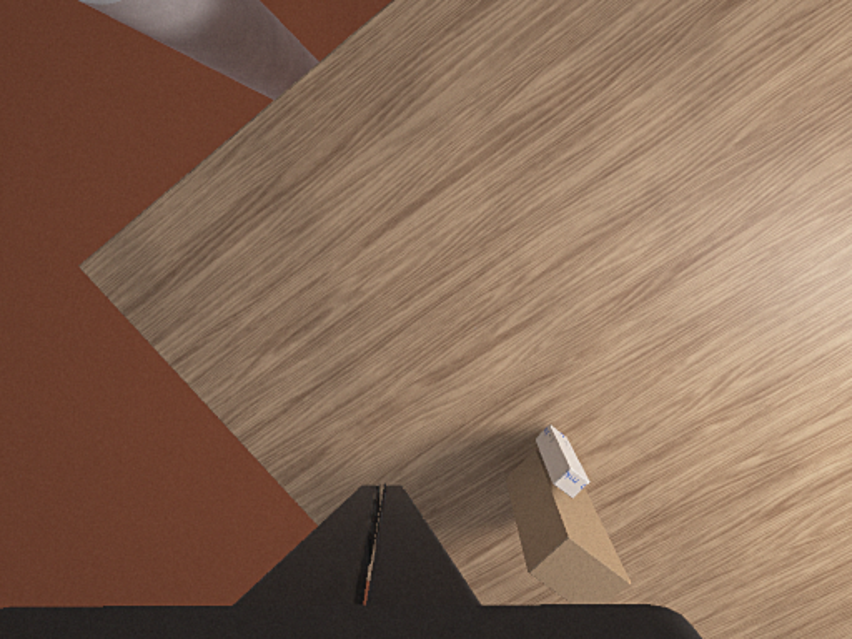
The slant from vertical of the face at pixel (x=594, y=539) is 0°.
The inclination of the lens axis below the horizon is 74°.
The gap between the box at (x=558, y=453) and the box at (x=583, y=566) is 0.3 inches.
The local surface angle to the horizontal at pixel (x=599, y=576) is 0°.
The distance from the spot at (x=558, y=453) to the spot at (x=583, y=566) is 3.2 inches.
